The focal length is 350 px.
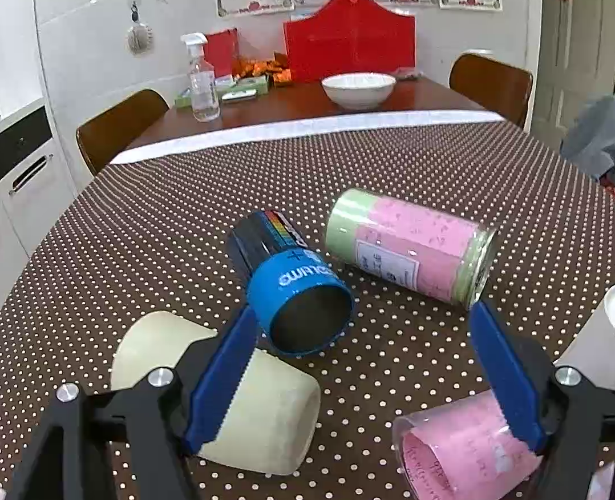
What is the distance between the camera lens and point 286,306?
0.725ft

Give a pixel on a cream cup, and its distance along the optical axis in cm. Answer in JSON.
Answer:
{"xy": [267, 414], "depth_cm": 15.6}

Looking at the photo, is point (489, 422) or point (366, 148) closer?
point (489, 422)

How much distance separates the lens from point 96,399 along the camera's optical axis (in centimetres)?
7.6

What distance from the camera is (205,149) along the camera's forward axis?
0.62m

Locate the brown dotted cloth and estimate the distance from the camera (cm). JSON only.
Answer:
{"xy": [416, 170], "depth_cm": 46.1}

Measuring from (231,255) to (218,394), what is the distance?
0.695 ft

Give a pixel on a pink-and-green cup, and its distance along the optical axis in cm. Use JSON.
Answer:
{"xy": [411, 247], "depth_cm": 25.1}

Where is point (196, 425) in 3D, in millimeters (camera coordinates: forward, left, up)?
(71, 27, -40)

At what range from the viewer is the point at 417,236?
0.25m

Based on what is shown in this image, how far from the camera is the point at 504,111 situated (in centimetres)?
80.9

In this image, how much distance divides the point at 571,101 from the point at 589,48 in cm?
39.6

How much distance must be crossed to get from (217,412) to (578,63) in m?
2.50

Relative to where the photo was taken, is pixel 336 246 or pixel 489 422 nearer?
pixel 489 422

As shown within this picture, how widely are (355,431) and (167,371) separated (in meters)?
0.16

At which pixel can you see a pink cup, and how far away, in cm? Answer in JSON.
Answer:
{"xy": [462, 455], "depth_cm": 12.5}

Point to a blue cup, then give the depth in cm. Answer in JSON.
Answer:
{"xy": [296, 284], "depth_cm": 22.3}

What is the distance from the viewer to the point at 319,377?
23.8 centimetres

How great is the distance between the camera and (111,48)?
1063 mm

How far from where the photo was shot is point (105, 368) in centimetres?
25.5

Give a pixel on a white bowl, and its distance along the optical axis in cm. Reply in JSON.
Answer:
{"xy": [357, 90], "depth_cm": 68.2}

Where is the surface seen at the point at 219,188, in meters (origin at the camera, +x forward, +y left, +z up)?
(0.485, 0.127, 0.084)

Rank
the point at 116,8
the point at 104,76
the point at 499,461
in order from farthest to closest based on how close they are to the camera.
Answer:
1. the point at 104,76
2. the point at 116,8
3. the point at 499,461
